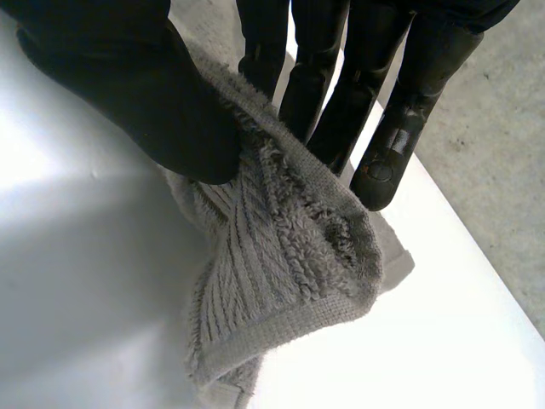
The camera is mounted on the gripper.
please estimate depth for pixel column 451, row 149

24.5 inches.

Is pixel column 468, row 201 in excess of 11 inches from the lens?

Yes.

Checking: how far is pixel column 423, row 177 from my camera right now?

24.6 inches.

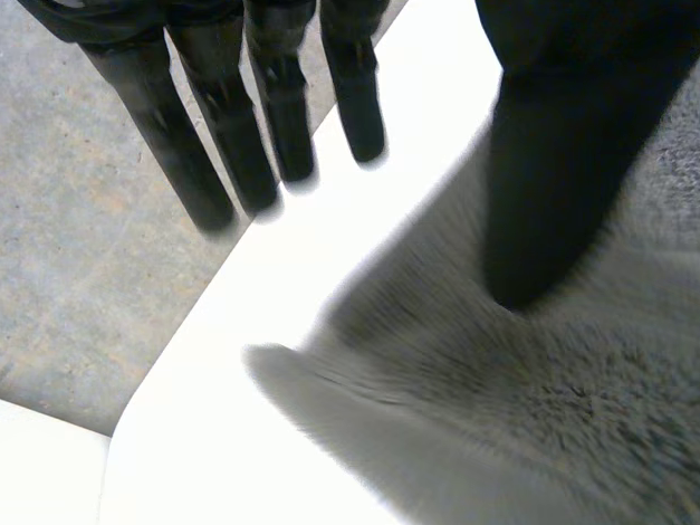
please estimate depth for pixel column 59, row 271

19.8 inches.

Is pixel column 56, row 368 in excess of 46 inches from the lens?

No.

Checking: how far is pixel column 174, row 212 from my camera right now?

21.2 inches.

